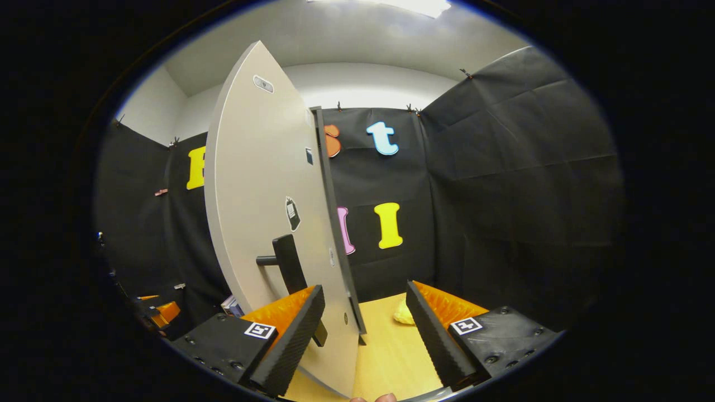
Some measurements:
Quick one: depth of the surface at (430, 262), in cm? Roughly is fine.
102 cm
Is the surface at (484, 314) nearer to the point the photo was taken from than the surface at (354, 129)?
Yes
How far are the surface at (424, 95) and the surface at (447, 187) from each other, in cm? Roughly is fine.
94 cm
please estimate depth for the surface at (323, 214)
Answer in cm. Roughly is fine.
37 cm
